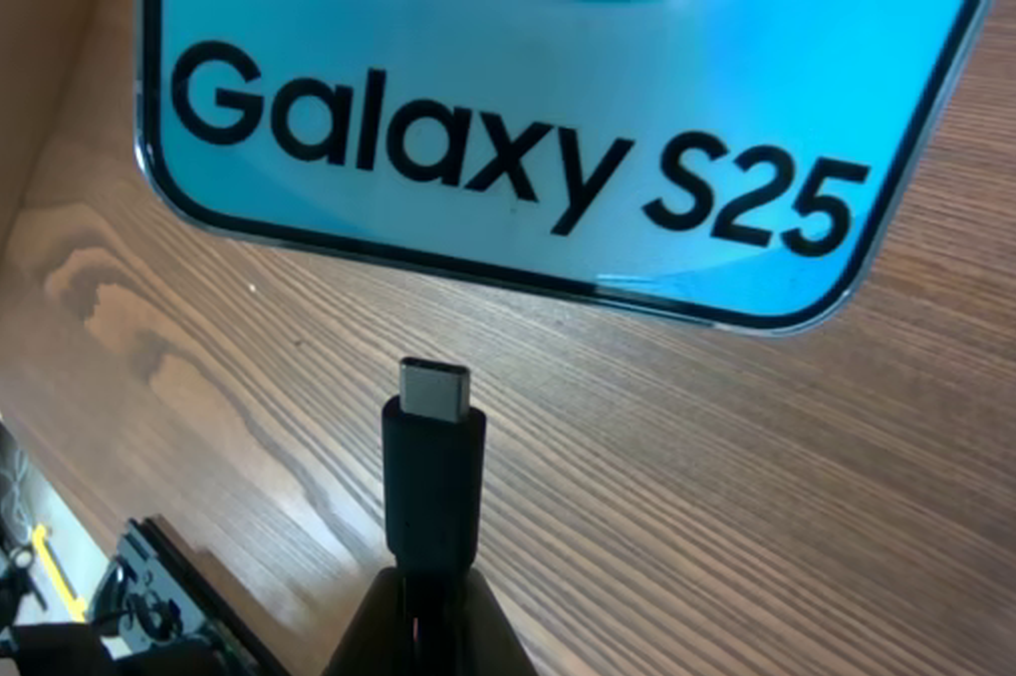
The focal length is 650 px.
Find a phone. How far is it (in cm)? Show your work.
Position in the image: (627, 153)
Edge pixels: (141, 166), (912, 166)
Size in pixels = 912 − 141 = 771 px
Actual size ≈ 7.0 cm
Depth = focal length × actual size ÷ size in pixels = 650 × 7.0 ÷ 771 = 5.9 cm
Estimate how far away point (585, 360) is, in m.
0.34
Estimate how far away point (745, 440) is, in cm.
29.4
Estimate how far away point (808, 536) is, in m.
0.28
